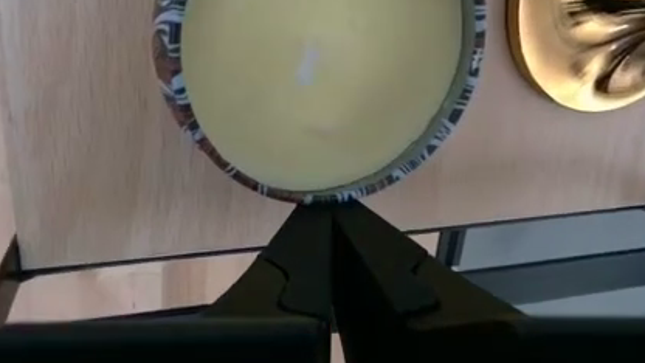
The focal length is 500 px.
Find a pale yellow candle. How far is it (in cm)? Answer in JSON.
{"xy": [323, 28], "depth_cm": 9.1}
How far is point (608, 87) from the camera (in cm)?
14.0
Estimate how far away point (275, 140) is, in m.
0.094
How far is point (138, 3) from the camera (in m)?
0.109
